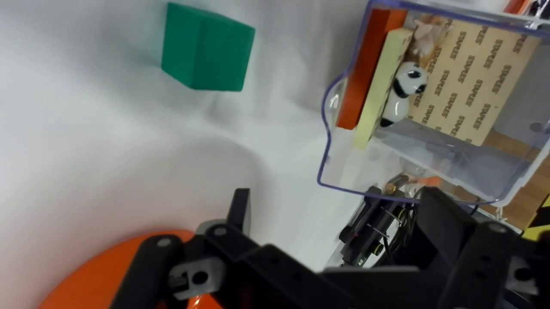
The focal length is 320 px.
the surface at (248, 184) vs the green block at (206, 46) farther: The surface at (248, 184).
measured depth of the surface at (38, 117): 5.1 inches.
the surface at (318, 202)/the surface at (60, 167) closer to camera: The surface at (60, 167).
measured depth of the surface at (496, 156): 8.7 inches.
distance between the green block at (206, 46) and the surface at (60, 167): 3.4 inches.
